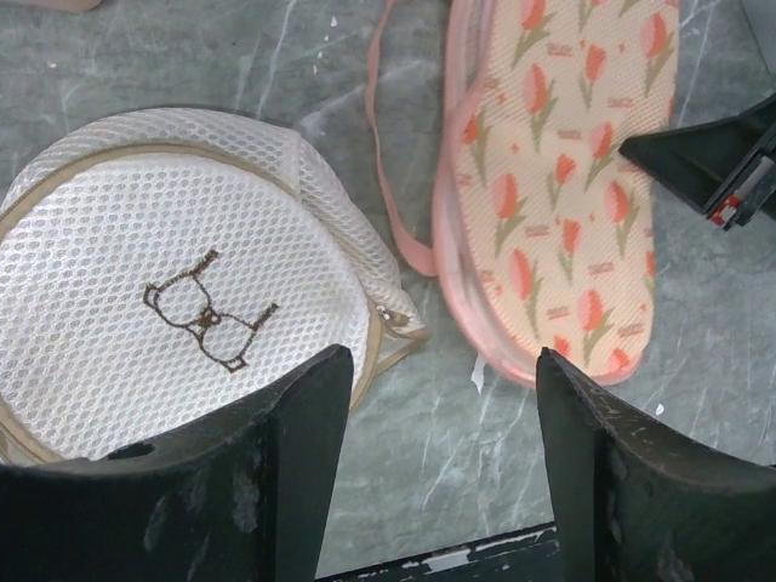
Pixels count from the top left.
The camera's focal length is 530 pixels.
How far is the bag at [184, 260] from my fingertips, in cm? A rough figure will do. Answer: 15cm
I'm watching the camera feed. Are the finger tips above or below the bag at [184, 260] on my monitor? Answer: below
